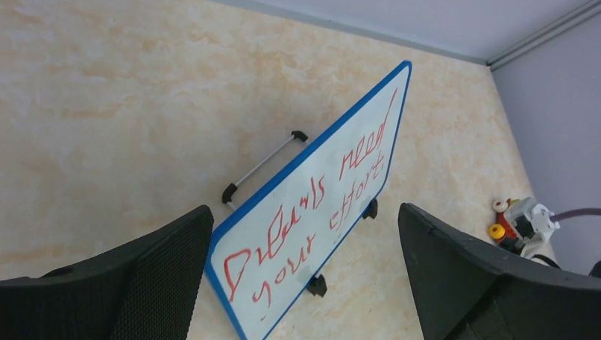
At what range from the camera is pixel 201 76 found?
423 mm

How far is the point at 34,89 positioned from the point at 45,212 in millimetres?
128

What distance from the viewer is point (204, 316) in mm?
344

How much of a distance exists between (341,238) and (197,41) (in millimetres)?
327

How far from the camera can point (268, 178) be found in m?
0.429

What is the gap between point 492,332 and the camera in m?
0.073

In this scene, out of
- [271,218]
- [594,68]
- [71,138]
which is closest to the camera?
[271,218]

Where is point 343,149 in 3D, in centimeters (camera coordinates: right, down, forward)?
(3.9, -1.9, 29.6)

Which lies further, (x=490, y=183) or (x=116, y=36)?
(x=490, y=183)

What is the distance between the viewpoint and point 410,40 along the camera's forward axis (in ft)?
2.298

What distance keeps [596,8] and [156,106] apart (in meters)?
0.930

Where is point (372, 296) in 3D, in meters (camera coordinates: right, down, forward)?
(0.103, 0.181, 0.459)

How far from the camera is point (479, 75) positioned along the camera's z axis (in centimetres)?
81.5

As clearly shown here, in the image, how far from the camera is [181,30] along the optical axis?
0.428 meters

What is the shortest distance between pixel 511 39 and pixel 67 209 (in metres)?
0.974

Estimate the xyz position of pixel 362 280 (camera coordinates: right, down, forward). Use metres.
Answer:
(0.088, 0.158, 0.458)

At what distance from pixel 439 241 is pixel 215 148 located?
0.342 m

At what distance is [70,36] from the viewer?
35.7 cm

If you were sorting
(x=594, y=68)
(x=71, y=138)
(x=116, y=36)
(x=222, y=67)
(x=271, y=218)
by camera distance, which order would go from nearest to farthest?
(x=271, y=218) → (x=71, y=138) → (x=116, y=36) → (x=222, y=67) → (x=594, y=68)

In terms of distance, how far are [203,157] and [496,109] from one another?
29.75 inches

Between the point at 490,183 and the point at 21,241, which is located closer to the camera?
the point at 21,241

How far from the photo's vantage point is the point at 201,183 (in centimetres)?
38.3

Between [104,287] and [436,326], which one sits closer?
[104,287]
